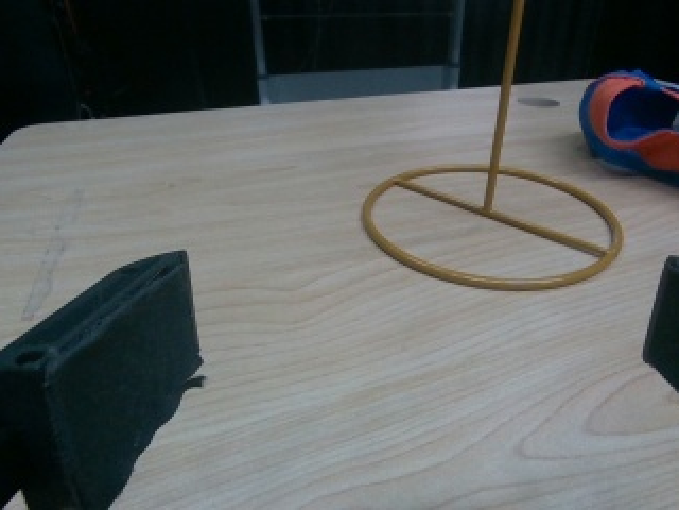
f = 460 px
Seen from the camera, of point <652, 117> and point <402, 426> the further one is point <652, 117>.
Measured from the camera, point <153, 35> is 155.9 centimetres away.
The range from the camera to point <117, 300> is 7.2 centimetres.
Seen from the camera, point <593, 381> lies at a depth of 17.2 centimetres.
